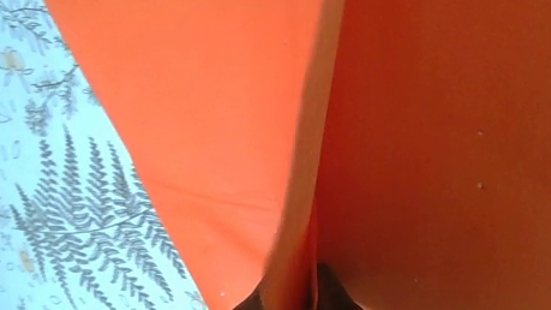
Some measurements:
By how much, and which way, is the orange paper @ (496, 106) off to the side of the gripper?
(A) left 1.9 inches (B) right 1.9 inches

(B)

tcp to the orange paper @ (496, 106) along the approach axis, how far

0.6 inches.

